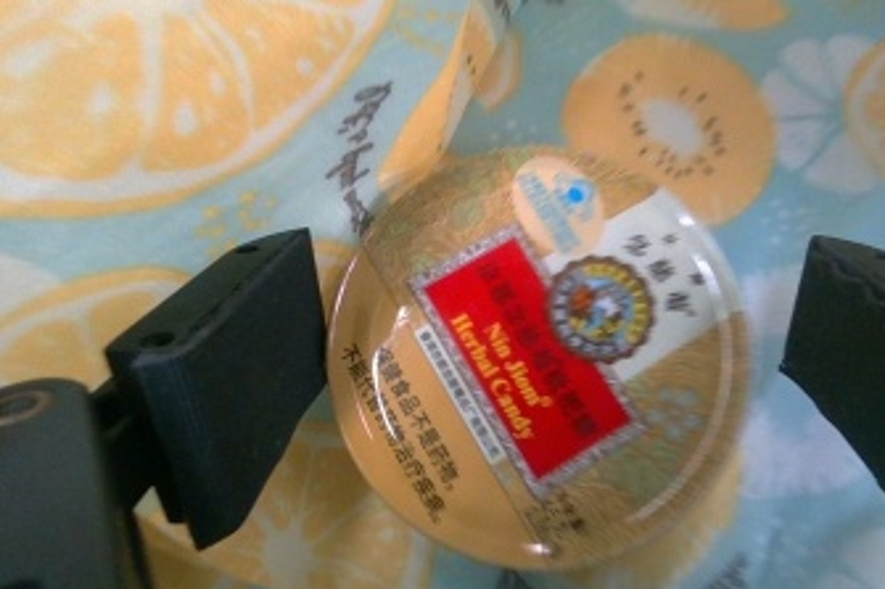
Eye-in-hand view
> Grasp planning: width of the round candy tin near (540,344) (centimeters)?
6.8 centimeters
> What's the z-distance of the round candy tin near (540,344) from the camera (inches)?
3.7 inches
